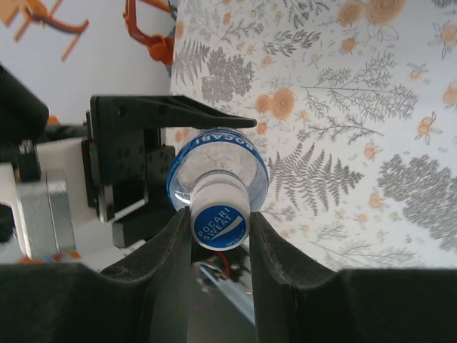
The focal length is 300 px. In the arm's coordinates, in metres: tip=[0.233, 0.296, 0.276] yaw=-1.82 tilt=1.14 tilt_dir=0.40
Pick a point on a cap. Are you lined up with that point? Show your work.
Cap: at (219, 222)
Spot straight below the gripper: (423, 187)
Error right in the picture ≈ 0.013 m (measured in the arm's xy plane; from this camera angle, the point appears left of the landing spot)
Error up in the picture ≈ 0.000 m
Picture right, in the arm's axes = (cos(yaw), sin(yaw)) = (cos(-1.82), sin(-1.82)) = (-0.247, -0.969)
Picture up, in the arm's axes = (-sin(yaw), cos(yaw)) = (0.969, -0.247)
Move = error right * picture right + error up * picture up = 0.013 * (-0.247, -0.969) + 0.000 * (0.969, -0.247) = (-0.003, -0.013) m
Goal = tip + move = (0.233, 0.296) + (-0.003, -0.013) = (0.230, 0.283) m
Length of the move = sqrt((-0.003)^2 + (-0.013)^2) = 0.013 m
Lined up (within 0.02 m)? 0.013 < 0.02, so yes
